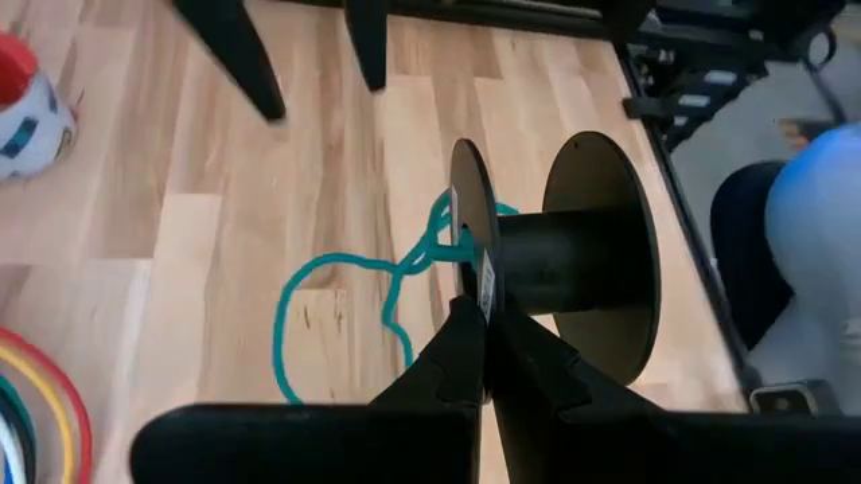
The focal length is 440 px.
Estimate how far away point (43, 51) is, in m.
0.346
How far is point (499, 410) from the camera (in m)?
0.087
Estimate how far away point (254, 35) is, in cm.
9.3
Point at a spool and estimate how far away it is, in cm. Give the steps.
Pixel: (567, 257)
Endpoints: (459, 267), (657, 254)
Apparent size = sqrt((657 - 459)^2 + (267 - 254)^2) = 198 px
True size ≈ 5.0 cm
Distance = focal length * true size / apparent size = 440 * 5.0 / 198 = 11.1 cm
